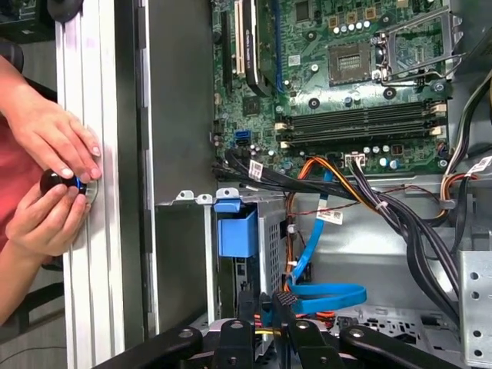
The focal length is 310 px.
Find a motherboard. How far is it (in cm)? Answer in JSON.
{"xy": [308, 86], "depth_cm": 33.5}
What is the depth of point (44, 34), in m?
1.62
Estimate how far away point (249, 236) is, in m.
0.21
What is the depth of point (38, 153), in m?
0.42
